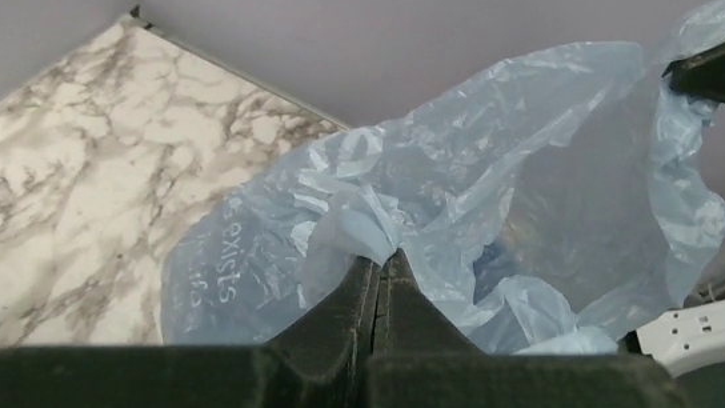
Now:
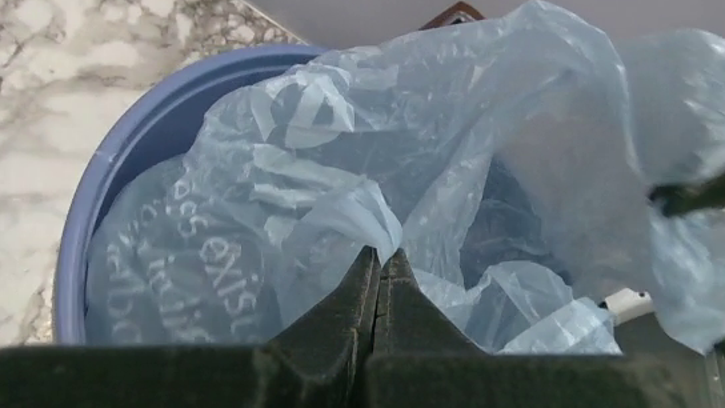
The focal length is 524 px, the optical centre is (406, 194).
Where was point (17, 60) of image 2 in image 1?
[171, 192]
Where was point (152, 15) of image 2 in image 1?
[261, 144]
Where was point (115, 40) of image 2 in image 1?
[234, 167]
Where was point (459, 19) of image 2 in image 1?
hidden
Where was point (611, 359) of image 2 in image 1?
on the gripper
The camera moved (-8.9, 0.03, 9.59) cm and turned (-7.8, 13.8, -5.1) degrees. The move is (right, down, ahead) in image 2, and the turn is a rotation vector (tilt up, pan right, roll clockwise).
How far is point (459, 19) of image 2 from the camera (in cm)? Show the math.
In image 1: hidden, so can't triangulate
Estimated depth ≈ 52.0 cm
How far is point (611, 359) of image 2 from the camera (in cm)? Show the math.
In image 1: it moves with the camera, so can't triangulate
Estimated depth ≈ 3.4 cm
